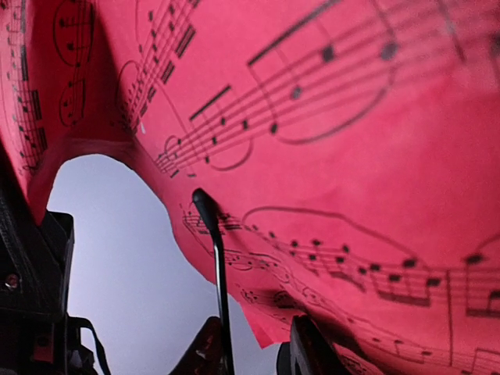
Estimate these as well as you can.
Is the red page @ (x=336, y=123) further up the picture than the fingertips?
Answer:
yes
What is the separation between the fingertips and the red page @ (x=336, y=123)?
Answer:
0.087 m
